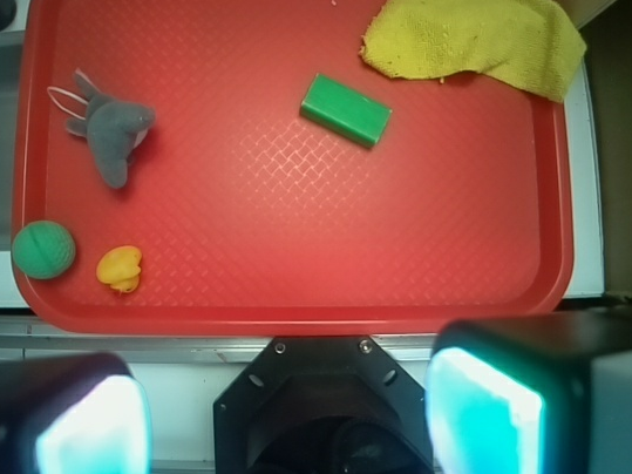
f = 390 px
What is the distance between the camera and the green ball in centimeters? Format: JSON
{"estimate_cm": 25.0}
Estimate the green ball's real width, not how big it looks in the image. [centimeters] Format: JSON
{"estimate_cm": 3.9}
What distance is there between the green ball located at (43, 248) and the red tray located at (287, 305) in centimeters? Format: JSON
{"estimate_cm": 17.1}
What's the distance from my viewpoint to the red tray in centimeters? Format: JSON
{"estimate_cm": 28.4}
